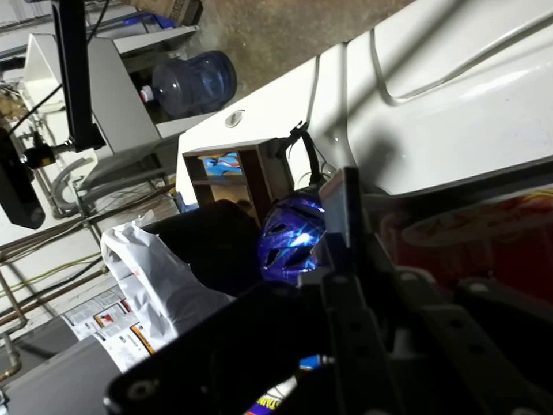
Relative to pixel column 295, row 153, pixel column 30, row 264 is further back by 51 inches.
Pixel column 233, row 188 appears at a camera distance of 36 inches.
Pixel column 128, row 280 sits 32 inches from the camera.
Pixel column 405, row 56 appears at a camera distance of 24 inches.
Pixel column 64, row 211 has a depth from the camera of 87 inches.
